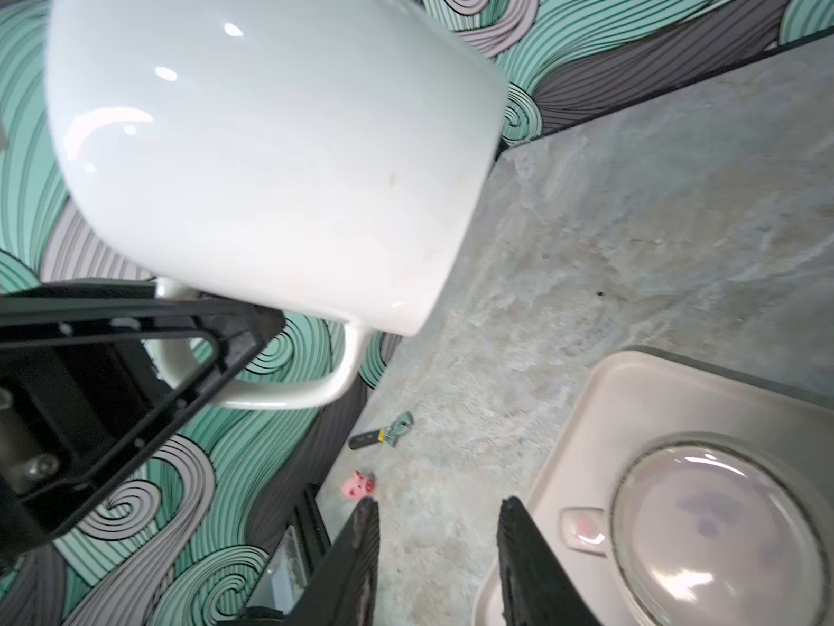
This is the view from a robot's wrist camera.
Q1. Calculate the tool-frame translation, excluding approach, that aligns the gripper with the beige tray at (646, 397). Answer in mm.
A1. 174 mm right and 101 mm down.

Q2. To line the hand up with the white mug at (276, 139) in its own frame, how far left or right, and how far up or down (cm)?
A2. 3.3 cm left and 8.5 cm up.

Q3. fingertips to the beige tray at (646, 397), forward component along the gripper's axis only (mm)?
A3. 173 mm.

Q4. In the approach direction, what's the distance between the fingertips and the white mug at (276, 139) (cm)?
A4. 1.8 cm.

